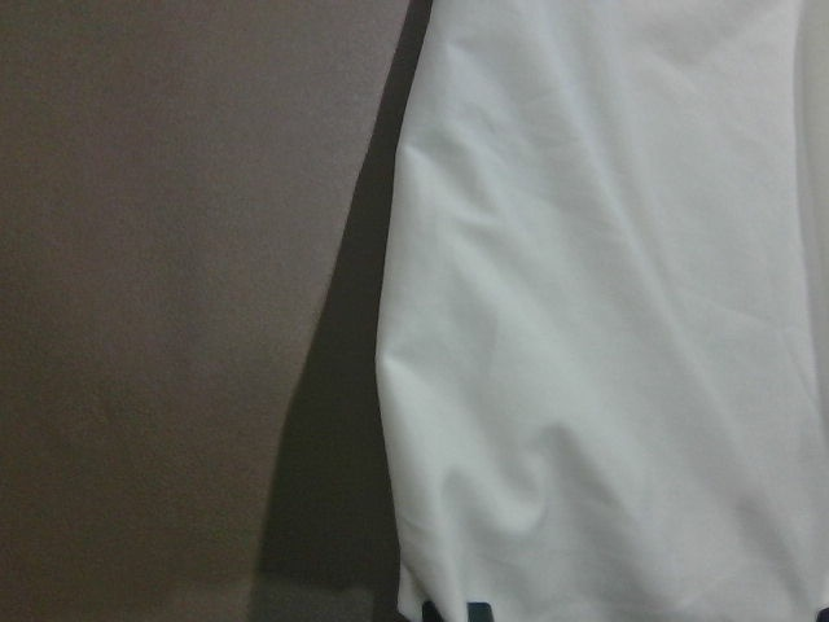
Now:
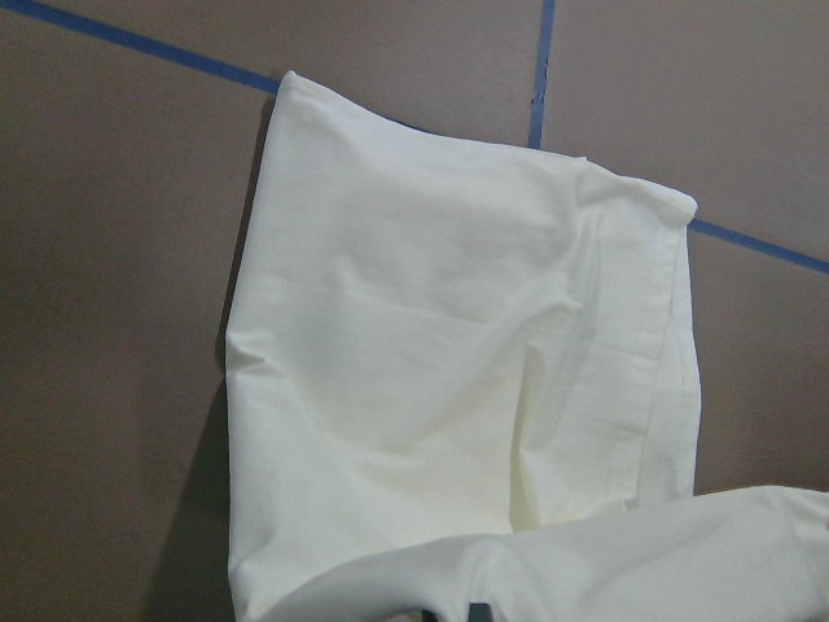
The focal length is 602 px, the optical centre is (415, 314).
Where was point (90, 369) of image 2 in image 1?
out of view
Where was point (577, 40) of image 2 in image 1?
out of view
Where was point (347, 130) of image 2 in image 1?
out of view
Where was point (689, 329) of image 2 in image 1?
out of view
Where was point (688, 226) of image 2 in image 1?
out of view
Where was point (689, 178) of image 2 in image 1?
out of view
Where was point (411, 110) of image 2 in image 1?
out of view
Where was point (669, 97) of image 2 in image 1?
out of view
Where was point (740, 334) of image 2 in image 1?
out of view
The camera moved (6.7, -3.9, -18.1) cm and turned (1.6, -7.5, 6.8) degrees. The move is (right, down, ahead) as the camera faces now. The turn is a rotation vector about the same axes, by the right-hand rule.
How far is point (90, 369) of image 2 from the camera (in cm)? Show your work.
Match in image 1: out of view, so can't triangulate
Estimated depth ≈ 32.7 cm
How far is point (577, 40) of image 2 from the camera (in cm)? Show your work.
Match in image 1: out of view, so can't triangulate
Estimated depth ≈ 47.4 cm
